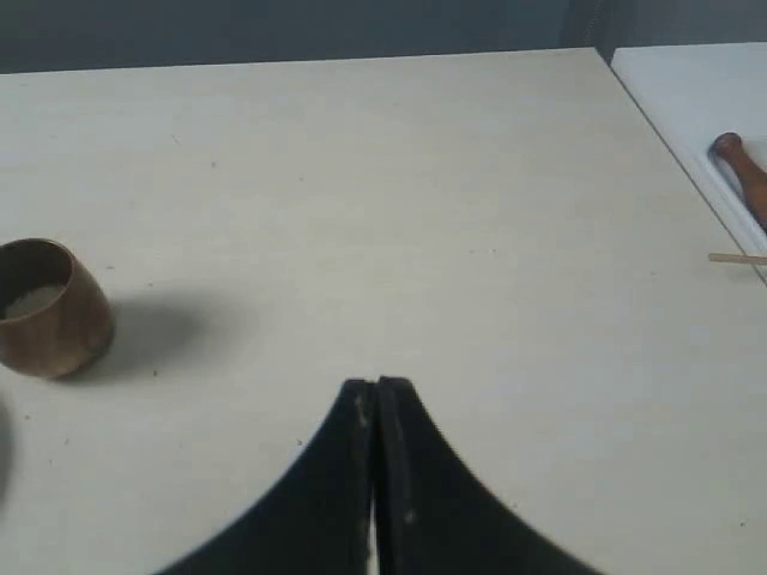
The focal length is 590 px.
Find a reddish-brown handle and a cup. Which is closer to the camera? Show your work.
Reddish-brown handle: pixel (742, 170), depth ≈ 53.2 cm
Cup: pixel (49, 310), depth ≈ 35.2 cm
Comparison: 35.2 < 53.2
Answer: cup
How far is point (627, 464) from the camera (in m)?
0.38
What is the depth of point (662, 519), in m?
0.35
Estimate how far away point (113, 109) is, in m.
0.61
